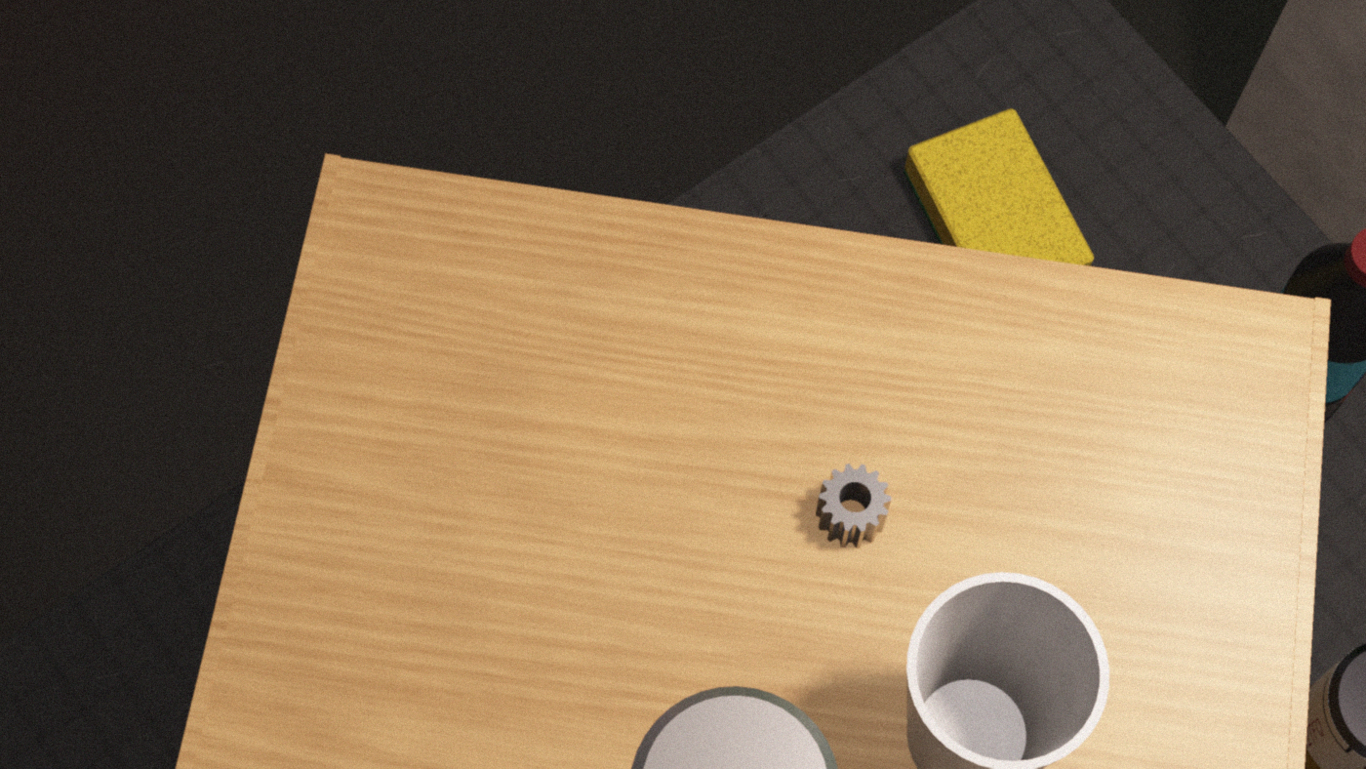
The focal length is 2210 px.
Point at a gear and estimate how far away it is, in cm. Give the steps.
Position in the image: (859, 492)
Edge pixels: (843, 548), (862, 465)
Apparent span = √((862 - 843)² + (548 - 465)²) = 85 px
Real span ≈ 3.2 cm
Depth = focal length · real span / apparent span = 2210 · 3.2 / 85 = 83.2 cm
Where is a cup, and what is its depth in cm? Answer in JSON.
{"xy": [1003, 675], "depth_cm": 80.5}
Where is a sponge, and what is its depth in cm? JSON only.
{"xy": [993, 192], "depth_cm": 132.0}
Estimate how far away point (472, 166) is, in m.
2.179
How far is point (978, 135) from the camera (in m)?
1.334
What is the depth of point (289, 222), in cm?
215.6
